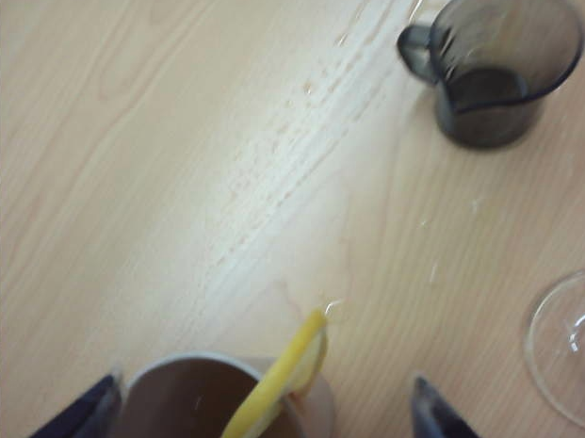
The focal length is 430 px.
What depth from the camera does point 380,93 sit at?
0.25m

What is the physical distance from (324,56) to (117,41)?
16.0cm

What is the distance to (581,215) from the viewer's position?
0.677ft

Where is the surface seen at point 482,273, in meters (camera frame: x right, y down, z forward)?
(0.096, 0.028, 0.214)

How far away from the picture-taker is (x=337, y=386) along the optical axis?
0.22 m

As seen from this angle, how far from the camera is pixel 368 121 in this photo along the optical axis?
0.25m

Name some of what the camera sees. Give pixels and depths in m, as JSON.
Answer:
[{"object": "lemon slice", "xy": [275, 385], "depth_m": 0.115}]

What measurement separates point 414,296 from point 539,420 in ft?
0.25

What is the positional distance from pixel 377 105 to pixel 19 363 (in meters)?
0.28

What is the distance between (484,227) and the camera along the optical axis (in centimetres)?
21.8

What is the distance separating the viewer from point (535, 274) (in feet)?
0.68

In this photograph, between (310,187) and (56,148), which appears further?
(56,148)

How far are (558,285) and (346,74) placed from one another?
16.3 cm

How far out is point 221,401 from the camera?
209mm

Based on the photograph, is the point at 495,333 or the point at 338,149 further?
the point at 338,149

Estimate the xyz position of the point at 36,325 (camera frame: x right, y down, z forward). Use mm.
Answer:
(-168, 70, 285)

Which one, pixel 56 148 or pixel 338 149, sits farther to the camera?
pixel 56 148

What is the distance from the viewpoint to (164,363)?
5.91 inches
